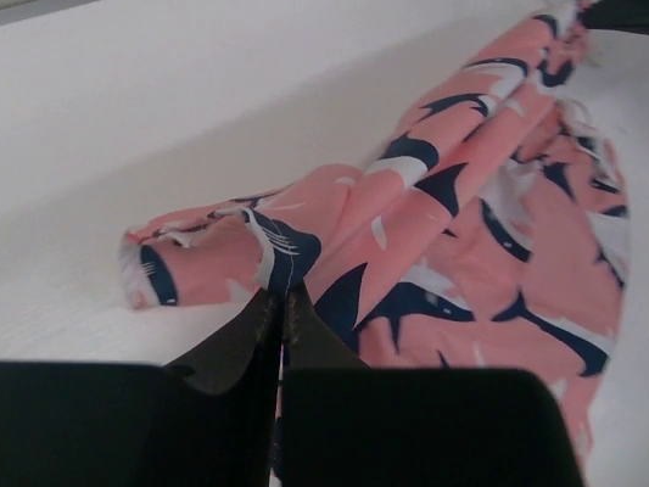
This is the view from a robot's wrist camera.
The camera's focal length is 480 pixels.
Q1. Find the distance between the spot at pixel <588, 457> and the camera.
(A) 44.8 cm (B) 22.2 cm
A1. (A) 44.8 cm

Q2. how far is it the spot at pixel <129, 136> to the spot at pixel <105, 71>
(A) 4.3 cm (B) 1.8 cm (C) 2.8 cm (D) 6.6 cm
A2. (D) 6.6 cm

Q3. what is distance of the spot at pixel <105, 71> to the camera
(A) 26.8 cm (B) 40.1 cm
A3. (B) 40.1 cm

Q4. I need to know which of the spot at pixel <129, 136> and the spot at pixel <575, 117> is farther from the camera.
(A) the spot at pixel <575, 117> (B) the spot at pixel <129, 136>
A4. (A) the spot at pixel <575, 117>

